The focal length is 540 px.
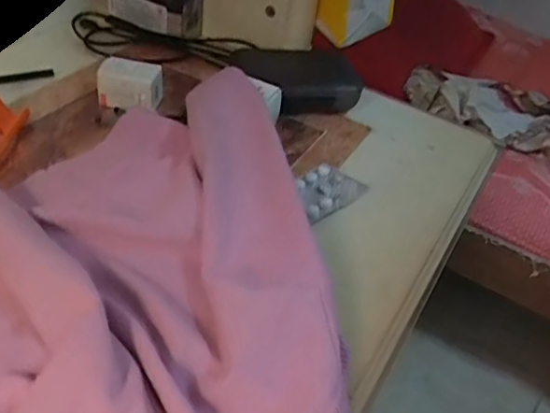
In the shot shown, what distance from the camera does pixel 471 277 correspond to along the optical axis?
1190 millimetres

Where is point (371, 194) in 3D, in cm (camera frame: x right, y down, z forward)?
(9.8, -1.2, 55.6)

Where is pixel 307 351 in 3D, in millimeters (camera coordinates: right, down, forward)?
(21, 95, 357)

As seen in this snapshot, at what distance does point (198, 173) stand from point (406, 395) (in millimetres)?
948

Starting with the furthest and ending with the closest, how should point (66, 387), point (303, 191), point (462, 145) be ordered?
point (462, 145), point (303, 191), point (66, 387)

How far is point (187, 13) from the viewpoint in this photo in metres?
0.736

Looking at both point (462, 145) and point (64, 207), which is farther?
point (462, 145)

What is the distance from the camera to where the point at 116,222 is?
0.455 m

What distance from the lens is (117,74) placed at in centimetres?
58.9

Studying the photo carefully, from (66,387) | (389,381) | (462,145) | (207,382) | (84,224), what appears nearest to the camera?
(66,387)

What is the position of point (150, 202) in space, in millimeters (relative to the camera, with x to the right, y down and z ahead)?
(-107, -4, 466)

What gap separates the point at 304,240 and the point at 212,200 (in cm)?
9.1

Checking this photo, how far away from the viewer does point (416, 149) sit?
2.056 feet

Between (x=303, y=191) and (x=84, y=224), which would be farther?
(x=303, y=191)

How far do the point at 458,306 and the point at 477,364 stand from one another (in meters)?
0.139

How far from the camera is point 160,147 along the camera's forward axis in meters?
0.525

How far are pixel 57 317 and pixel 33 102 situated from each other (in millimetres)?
325

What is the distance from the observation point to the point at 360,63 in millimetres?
1263

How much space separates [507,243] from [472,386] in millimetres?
359

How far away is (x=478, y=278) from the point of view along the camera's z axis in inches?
46.64

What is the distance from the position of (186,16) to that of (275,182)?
390mm

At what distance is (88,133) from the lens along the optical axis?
1.833 feet

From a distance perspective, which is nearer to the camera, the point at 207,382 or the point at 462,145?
the point at 207,382
